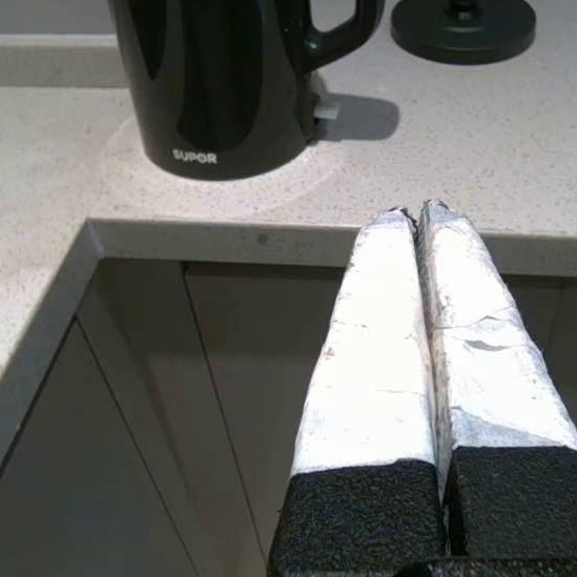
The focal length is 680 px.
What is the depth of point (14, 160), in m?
0.534
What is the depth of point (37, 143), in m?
0.549
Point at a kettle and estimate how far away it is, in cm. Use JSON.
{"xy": [210, 27], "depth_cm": 43.1}
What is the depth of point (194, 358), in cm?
61.9
